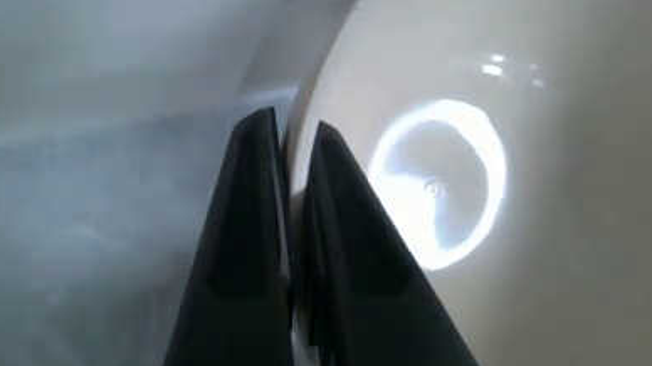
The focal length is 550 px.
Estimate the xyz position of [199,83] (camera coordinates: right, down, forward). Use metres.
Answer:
(-0.169, -0.133, 0.711)

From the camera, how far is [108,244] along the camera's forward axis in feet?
2.585

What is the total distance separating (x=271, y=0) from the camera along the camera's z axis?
516 mm

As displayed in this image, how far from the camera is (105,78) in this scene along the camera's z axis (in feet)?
1.968

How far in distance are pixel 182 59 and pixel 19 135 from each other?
31.1cm

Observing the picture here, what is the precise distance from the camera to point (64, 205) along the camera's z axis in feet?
2.526

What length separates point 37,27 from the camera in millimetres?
436

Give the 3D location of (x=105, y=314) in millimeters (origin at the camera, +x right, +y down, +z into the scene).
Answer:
(-326, 195, 779)

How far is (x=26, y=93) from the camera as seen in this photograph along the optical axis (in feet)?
1.900

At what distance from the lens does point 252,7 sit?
1.697 ft

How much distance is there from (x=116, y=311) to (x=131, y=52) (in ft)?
1.365

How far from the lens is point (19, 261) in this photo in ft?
2.440

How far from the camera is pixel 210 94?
78.5 cm

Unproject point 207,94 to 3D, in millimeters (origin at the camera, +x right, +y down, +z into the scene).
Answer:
(-173, -129, 780)

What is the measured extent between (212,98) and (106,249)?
27.7 cm

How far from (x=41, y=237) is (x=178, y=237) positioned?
202 mm
